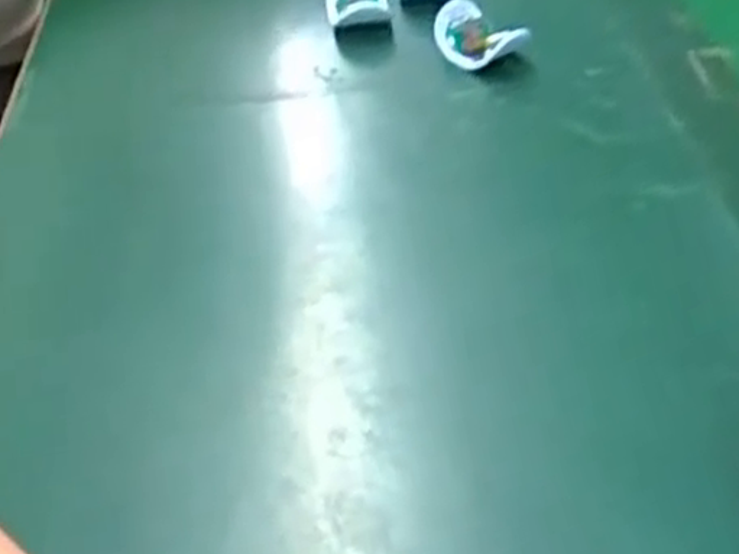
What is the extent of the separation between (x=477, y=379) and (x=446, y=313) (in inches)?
1.17

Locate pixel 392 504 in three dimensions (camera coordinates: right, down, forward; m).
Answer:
(0.007, 0.065, 0.299)

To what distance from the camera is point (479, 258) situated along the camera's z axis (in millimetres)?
385

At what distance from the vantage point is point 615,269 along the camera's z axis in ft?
1.243

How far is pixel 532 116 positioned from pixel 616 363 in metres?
0.148

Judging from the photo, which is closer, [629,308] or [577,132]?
[629,308]

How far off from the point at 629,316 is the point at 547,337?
0.102ft

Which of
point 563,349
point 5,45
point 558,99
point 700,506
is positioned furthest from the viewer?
point 5,45

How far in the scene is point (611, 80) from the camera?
0.472m

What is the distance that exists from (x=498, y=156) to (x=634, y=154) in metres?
0.054

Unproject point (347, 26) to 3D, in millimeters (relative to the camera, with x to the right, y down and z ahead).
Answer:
(-11, -127, 524)

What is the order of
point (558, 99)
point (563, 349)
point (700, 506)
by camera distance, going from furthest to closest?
point (558, 99)
point (563, 349)
point (700, 506)

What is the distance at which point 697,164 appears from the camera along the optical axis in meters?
0.417

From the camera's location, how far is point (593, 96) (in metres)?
0.461

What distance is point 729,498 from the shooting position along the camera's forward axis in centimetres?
30.6

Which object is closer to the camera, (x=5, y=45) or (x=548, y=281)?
(x=548, y=281)

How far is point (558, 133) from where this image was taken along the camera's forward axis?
0.443m

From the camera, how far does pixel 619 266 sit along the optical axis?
38.0cm

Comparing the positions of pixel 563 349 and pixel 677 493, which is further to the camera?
pixel 563 349

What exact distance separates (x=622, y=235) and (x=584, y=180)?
3.3 centimetres

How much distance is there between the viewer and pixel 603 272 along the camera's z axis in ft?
1.241

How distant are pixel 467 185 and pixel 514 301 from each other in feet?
0.239

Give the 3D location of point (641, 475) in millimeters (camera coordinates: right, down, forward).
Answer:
(81, 59, 315)
